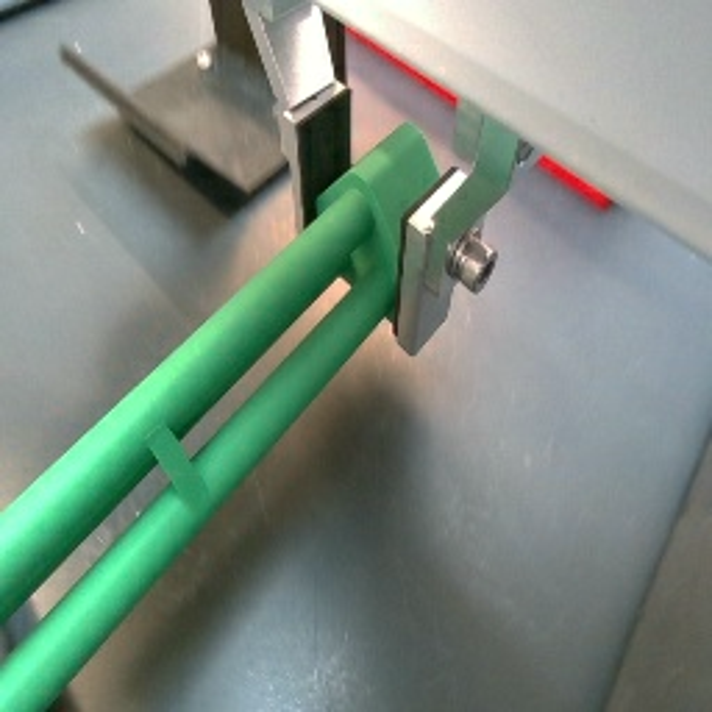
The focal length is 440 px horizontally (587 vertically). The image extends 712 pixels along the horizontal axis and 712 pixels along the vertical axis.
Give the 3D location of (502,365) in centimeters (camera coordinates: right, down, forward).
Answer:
(6.1, 0.3, 17.3)

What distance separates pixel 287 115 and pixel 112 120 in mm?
194

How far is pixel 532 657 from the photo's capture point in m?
0.124

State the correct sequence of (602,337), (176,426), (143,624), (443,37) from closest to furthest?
1. (443,37)
2. (176,426)
3. (143,624)
4. (602,337)

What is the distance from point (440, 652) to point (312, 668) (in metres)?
0.037

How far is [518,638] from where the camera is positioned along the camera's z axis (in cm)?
12.6

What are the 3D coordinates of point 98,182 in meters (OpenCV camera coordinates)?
(-0.138, -0.073, 0.239)

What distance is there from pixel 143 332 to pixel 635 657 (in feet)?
0.631

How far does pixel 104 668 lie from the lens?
4.94 inches

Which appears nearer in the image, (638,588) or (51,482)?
(51,482)

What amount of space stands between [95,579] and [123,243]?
0.484ft

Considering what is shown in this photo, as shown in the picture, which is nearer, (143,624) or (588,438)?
(143,624)

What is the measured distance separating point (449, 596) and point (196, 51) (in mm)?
317

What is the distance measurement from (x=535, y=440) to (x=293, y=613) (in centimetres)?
9.5

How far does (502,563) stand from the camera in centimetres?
13.7

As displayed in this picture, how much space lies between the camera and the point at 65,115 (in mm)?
274

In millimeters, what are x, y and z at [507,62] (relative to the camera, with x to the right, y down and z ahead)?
(26, -36, 70)

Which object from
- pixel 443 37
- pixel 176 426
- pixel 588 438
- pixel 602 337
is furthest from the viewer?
pixel 602 337

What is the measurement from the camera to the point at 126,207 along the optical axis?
22.8 centimetres

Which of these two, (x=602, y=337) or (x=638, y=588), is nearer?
(x=638, y=588)

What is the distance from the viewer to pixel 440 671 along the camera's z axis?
0.403 ft

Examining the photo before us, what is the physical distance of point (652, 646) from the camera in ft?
0.373

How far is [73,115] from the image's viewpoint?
27.4cm
